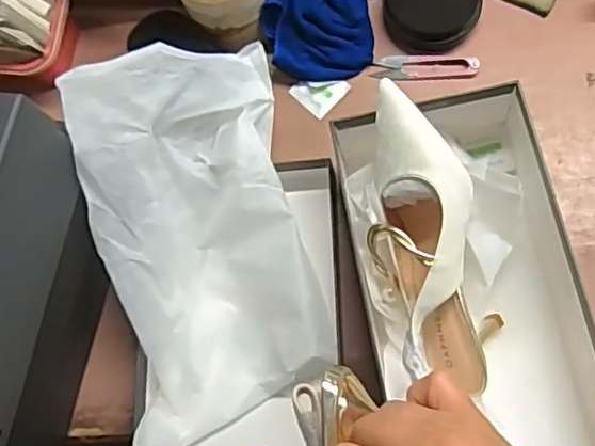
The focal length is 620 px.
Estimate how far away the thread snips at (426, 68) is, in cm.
60.2
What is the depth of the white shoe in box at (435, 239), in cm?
48.0
